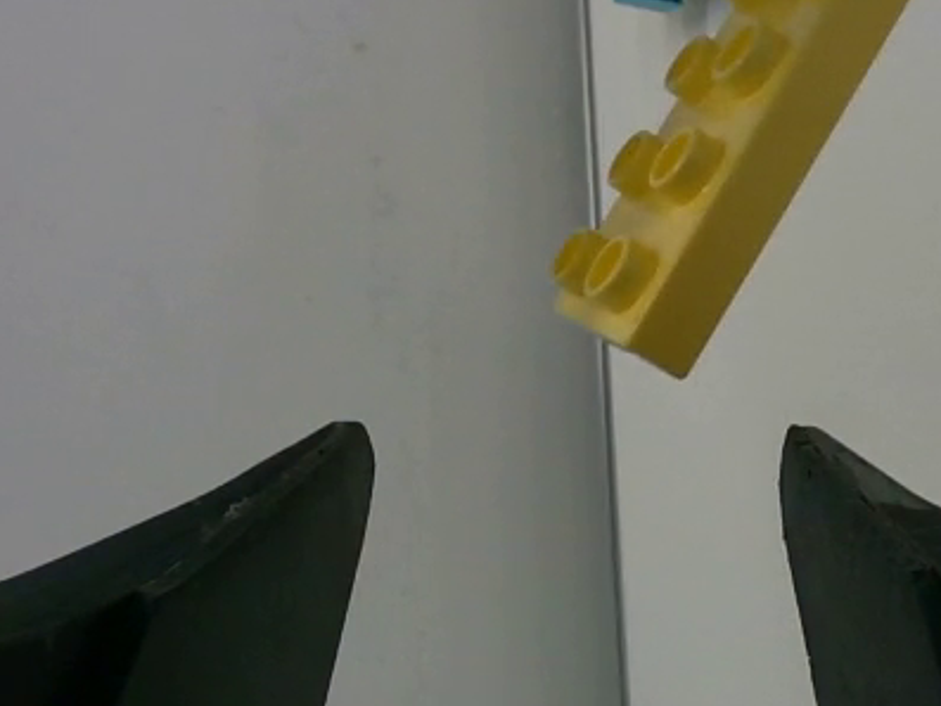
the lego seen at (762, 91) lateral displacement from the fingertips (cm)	2.5 to the right
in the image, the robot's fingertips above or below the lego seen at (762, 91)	below
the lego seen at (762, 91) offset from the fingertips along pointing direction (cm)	1.8
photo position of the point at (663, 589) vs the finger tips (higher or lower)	lower
